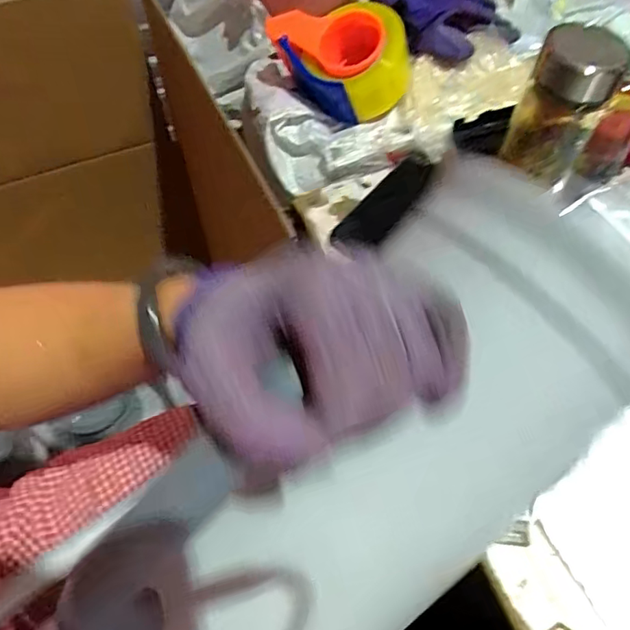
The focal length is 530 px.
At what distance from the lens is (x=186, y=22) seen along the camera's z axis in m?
0.869

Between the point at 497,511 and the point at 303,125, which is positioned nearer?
the point at 497,511

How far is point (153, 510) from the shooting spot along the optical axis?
20.7 cm

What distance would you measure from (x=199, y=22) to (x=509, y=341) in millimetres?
828

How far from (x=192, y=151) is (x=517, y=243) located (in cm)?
119.5

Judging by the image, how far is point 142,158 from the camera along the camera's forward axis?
95.8 centimetres

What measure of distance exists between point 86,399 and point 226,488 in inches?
6.63

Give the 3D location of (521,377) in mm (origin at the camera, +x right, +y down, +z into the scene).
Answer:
(94, 29, 241)

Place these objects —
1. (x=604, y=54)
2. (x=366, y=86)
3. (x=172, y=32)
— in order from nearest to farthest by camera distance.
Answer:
(x=604, y=54)
(x=366, y=86)
(x=172, y=32)

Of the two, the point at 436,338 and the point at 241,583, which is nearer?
the point at 436,338

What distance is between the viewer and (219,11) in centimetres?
80.4

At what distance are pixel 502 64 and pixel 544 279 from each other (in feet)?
1.709

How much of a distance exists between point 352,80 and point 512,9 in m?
0.318

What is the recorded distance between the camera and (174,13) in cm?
87.4

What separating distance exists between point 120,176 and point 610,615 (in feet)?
3.065

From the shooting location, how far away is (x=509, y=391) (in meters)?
0.241

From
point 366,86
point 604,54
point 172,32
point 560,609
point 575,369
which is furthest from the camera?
point 172,32

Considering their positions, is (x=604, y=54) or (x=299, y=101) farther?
(x=299, y=101)

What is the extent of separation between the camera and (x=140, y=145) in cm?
94.0

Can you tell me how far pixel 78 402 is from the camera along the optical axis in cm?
33.7

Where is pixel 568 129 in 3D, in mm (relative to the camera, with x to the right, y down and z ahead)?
(222, -161, 466)

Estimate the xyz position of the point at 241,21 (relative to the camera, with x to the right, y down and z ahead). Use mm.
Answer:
(-108, -434, 802)

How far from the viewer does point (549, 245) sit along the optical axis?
23.2 centimetres
